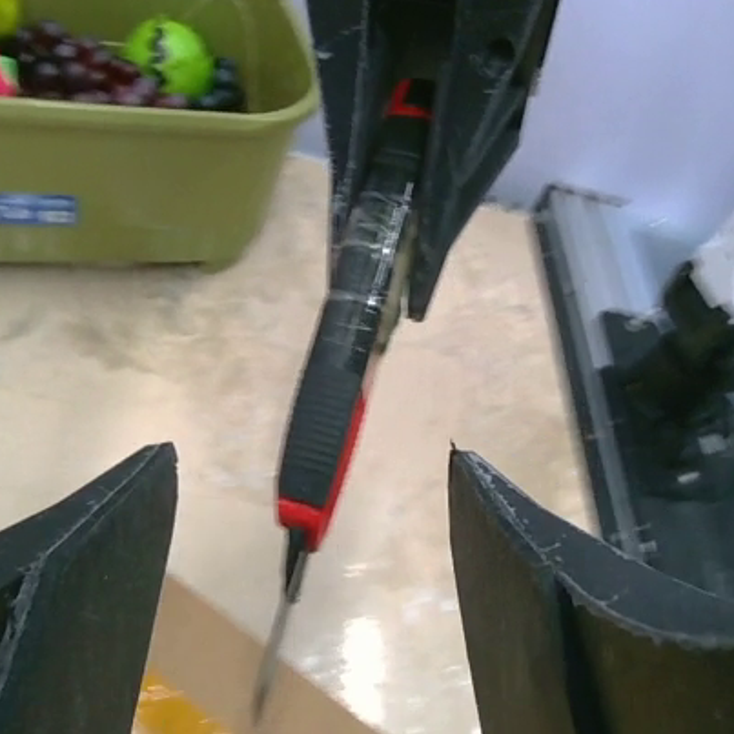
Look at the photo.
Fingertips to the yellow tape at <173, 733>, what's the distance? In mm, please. 163 millimeters
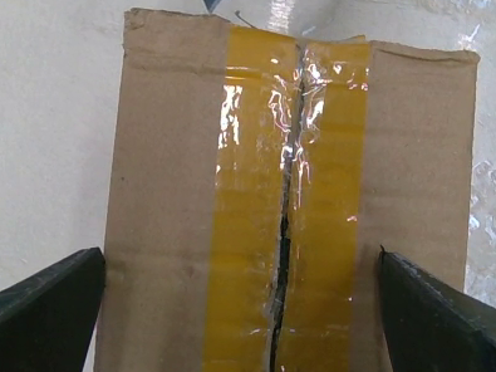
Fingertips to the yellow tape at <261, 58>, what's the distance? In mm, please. 63 millimeters
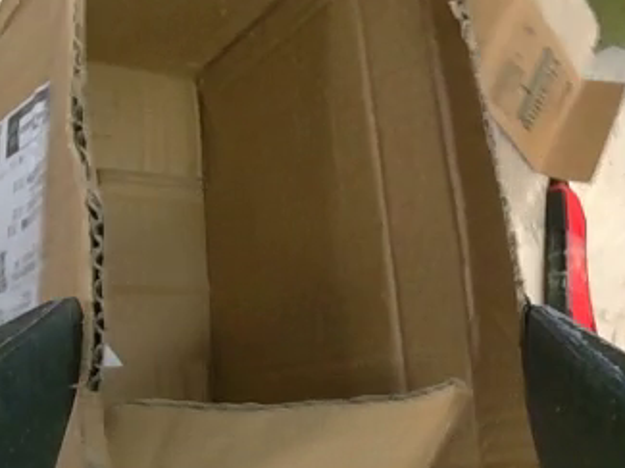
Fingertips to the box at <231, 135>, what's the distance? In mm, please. 221 millimeters
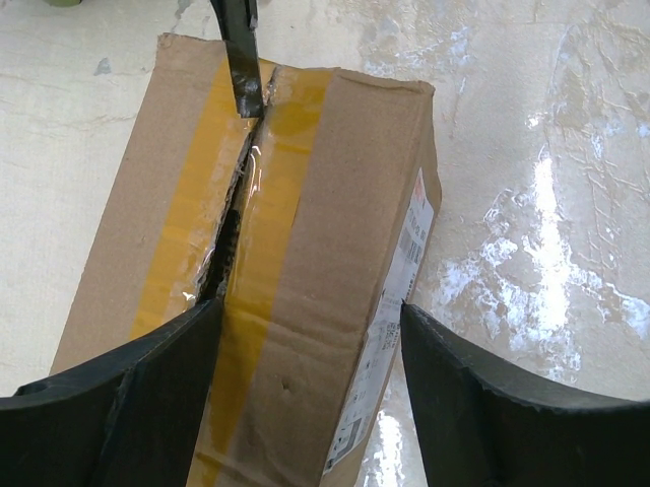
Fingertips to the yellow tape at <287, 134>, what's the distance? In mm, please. 65 millimeters
